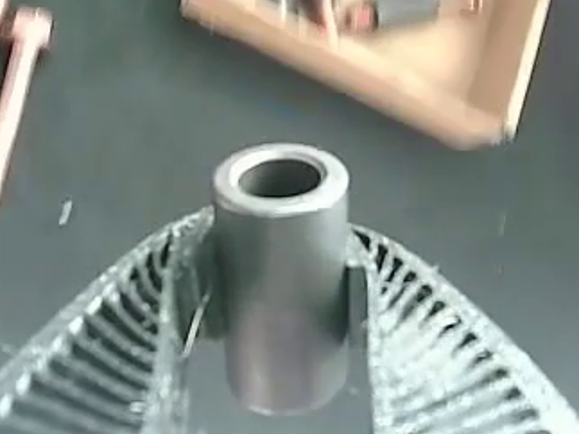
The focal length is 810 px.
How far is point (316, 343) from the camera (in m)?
0.122
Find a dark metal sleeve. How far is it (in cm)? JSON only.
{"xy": [275, 255], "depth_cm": 11.3}
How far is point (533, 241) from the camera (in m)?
0.407
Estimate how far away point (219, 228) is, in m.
0.118
